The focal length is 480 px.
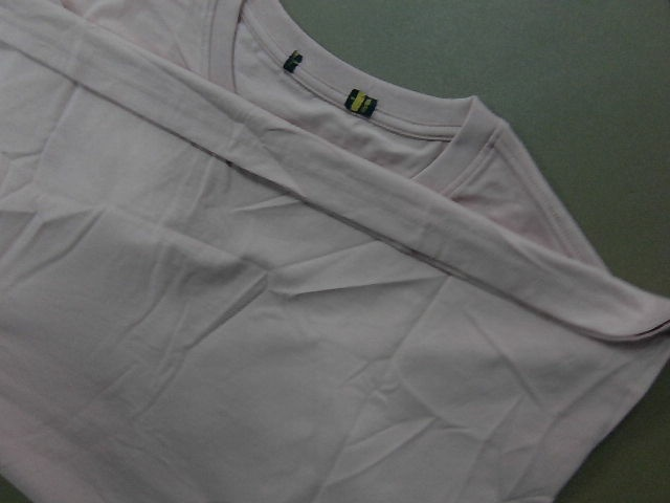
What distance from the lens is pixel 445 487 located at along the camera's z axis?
26.8cm

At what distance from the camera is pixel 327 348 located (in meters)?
0.28

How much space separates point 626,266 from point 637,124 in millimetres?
74

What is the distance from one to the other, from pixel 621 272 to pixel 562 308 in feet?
0.11

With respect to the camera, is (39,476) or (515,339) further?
(39,476)

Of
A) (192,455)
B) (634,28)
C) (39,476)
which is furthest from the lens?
(39,476)

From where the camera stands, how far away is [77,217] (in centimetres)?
32.3

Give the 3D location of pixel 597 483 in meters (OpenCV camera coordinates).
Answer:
(0.136, 0.121, 0.250)

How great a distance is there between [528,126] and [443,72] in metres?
0.06

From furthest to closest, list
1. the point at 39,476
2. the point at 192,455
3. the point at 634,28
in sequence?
the point at 39,476 > the point at 192,455 > the point at 634,28

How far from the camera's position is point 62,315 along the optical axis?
1.064ft

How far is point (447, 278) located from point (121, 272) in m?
0.21

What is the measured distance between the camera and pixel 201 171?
0.30 m

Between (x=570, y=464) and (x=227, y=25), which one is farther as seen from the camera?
(x=227, y=25)

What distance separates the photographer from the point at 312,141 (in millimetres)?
290

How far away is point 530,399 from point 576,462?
0.127ft

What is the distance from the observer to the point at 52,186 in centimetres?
32.8

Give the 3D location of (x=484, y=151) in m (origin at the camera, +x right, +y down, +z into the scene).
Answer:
(0.082, -0.054, 0.268)

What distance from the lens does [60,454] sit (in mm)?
321

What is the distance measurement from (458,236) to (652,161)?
4.12 inches

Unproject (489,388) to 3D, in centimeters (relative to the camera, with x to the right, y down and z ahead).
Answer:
(8.3, 7.5, 26.4)

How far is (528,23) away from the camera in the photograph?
264 millimetres

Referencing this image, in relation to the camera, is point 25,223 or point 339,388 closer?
point 339,388
